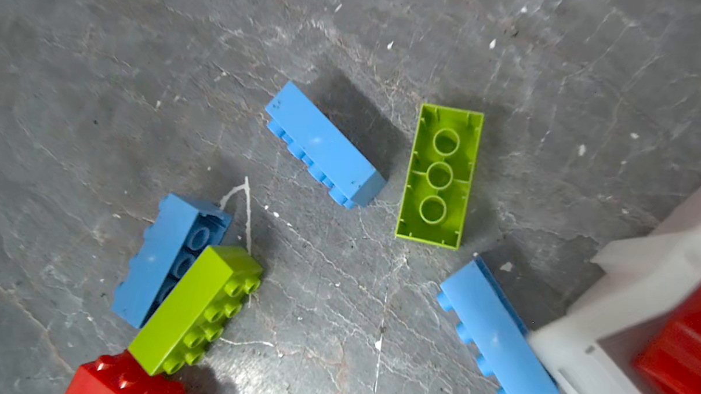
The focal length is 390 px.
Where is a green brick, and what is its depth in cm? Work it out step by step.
Location: (209, 295)
Opposite edges: (171, 292), (221, 332)
Span in pixels = √((221 - 171)² + (332 - 292)²) = 64 px
Physical span ≈ 3.4 cm
Depth = focal length · physical span / span in pixels = 390 · 3.4 / 64 = 20.7 cm
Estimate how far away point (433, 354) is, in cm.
20.4
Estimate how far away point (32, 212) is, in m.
0.248
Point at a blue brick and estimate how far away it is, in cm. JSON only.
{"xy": [189, 228], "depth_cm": 20.5}
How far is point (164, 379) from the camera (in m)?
0.215
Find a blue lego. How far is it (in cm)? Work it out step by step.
Location: (302, 127)
Opposite edges: (305, 164), (340, 131)
Span in pixels = √((340 - 305)² + (164 - 131)²) = 48 px
Physical span ≈ 2.3 cm
Depth = focal length · physical span / span in pixels = 390 · 2.3 / 48 = 18.7 cm
